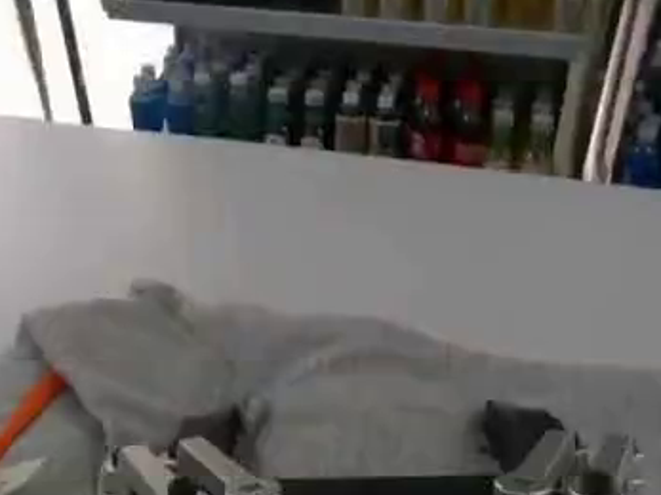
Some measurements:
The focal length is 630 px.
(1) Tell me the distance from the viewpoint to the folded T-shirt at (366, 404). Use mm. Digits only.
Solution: 240
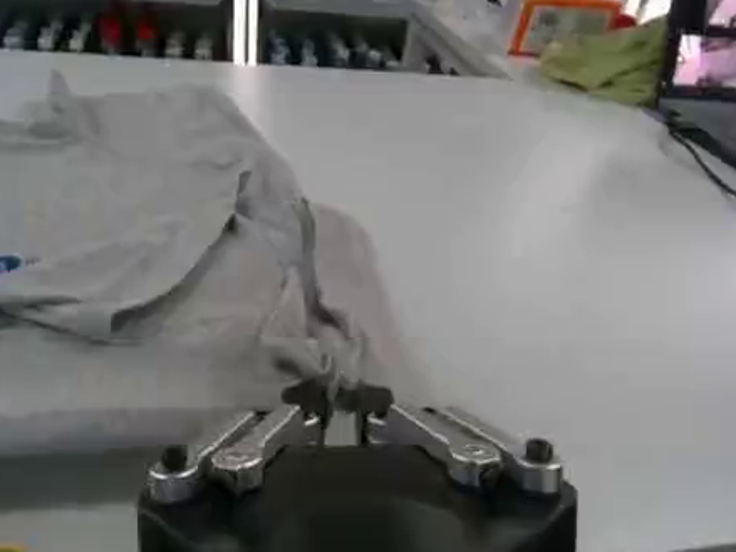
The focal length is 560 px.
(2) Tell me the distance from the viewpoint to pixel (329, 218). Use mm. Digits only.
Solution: 378
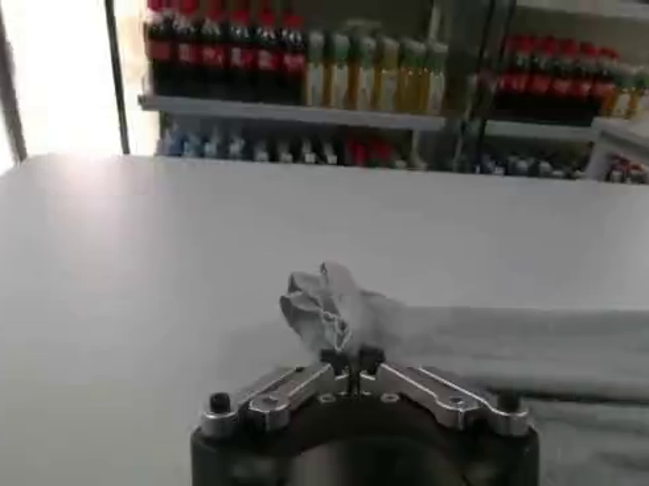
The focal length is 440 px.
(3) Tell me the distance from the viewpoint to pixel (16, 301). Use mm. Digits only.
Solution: 275
